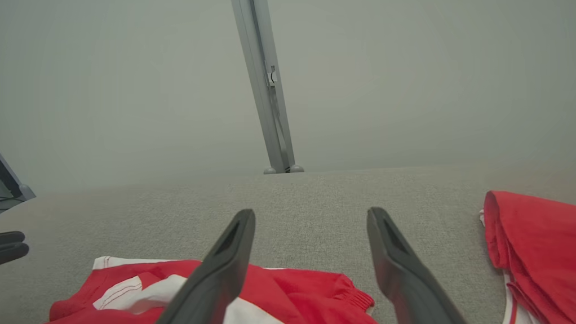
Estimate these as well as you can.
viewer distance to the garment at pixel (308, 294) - 7.4 inches
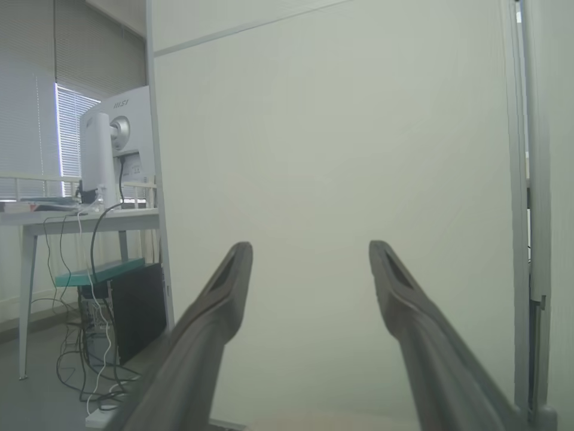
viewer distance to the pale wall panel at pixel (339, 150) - 29.8 inches
